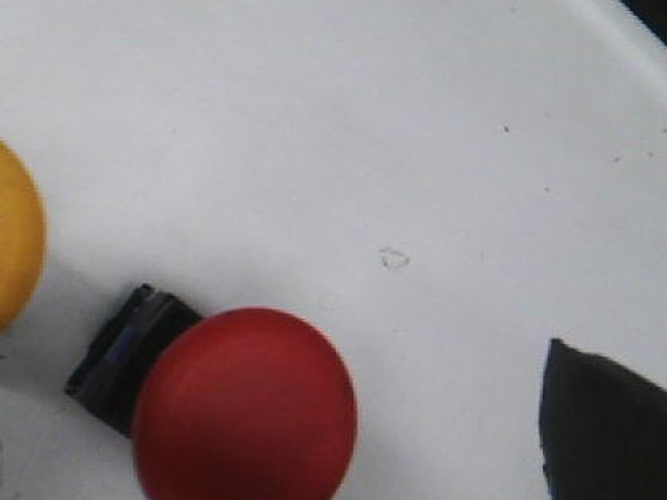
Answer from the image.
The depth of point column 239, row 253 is 8.1 in.
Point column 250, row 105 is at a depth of 8.2 in.
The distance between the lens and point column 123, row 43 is 7.6 in.
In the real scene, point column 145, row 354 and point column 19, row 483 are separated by 2.1 in, point to point.
